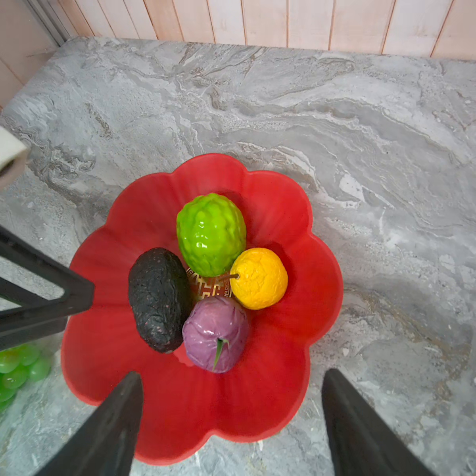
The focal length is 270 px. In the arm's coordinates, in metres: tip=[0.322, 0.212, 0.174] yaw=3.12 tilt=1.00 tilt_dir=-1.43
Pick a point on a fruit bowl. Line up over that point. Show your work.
Fruit bowl: at (114, 371)
Where the gripper would land: (265, 389)
Gap right in the picture: about -0.128 m
Gap up in the picture: about 0.013 m
Picture right, in the arm's axes = (cos(yaw), sin(yaw)) = (cos(3.12), sin(3.12)) = (-1.000, 0.022)
Picture up, in the arm's axes = (-sin(yaw), cos(yaw)) = (-0.022, -1.000)
Move = gap right * picture right + gap up * picture up = -0.128 * (-1.000, 0.022) + 0.013 * (-0.022, -1.000) = (0.128, -0.016) m
New position = tip + move = (0.322, 0.212) + (0.128, -0.016) = (0.450, 0.196) m
Distance to move = sqrt(0.128^2 + (-0.016)^2) = 0.129 m
Already lined up (within 0.02 m)? 0.129 >= 0.02, so no
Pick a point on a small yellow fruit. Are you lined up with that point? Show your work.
Small yellow fruit: at (258, 278)
Where the gripper would land: (265, 389)
Gap right in the picture: about 0.001 m
Gap up in the picture: about 0.075 m
Picture right, in the arm's axes = (cos(yaw), sin(yaw)) = (cos(3.12), sin(3.12)) = (-1.000, 0.022)
Picture up, in the arm's axes = (-sin(yaw), cos(yaw)) = (-0.022, -1.000)
Move = gap right * picture right + gap up * picture up = 0.001 * (-1.000, 0.022) + 0.075 * (-0.022, -1.000) = (-0.003, -0.075) m
New position = tip + move = (0.322, 0.212) + (-0.003, -0.075) = (0.319, 0.137) m
Distance to move = sqrt((-0.003)^2 + (-0.075)^2) = 0.075 m
Lined up (within 0.02 m)? 0.075 >= 0.02, so no
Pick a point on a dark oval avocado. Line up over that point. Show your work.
Dark oval avocado: at (159, 298)
Where the gripper would land: (265, 389)
Gap right in the picture: about -0.085 m
Gap up in the picture: about 0.065 m
Picture right, in the arm's axes = (cos(yaw), sin(yaw)) = (cos(3.12), sin(3.12)) = (-1.000, 0.022)
Picture up, in the arm's axes = (-sin(yaw), cos(yaw)) = (-0.022, -1.000)
Move = gap right * picture right + gap up * picture up = -0.085 * (-1.000, 0.022) + 0.065 * (-0.022, -1.000) = (0.084, -0.067) m
New position = tip + move = (0.322, 0.212) + (0.084, -0.067) = (0.406, 0.145) m
Distance to move = sqrt(0.084^2 + (-0.067)^2) = 0.107 m
Already lined up (within 0.02 m)? 0.107 >= 0.02, so no
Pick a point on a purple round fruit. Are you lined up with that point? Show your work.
Purple round fruit: at (215, 334)
Where the gripper would land: (265, 389)
Gap right in the picture: about -0.034 m
Gap up in the picture: about 0.034 m
Picture right, in the arm's axes = (cos(yaw), sin(yaw)) = (cos(3.12), sin(3.12)) = (-1.000, 0.022)
Picture up, in the arm's axes = (-sin(yaw), cos(yaw)) = (-0.022, -1.000)
Move = gap right * picture right + gap up * picture up = -0.034 * (-1.000, 0.022) + 0.034 * (-0.022, -1.000) = (0.033, -0.035) m
New position = tip + move = (0.322, 0.212) + (0.033, -0.035) = (0.355, 0.177) m
Distance to move = sqrt(0.033^2 + (-0.035)^2) = 0.048 m
Lined up (within 0.02 m)? 0.048 >= 0.02, so no
